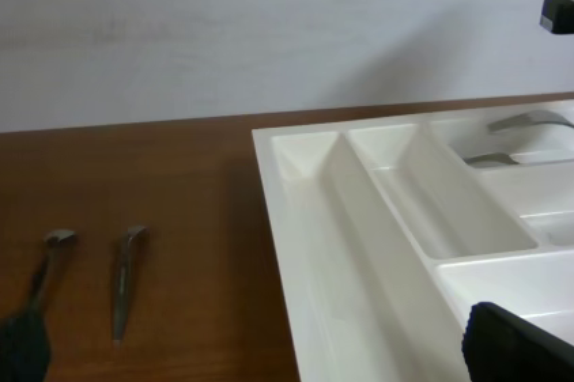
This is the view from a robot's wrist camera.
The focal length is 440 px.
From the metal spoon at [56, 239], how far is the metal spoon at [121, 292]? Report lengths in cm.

10.3 centimetres

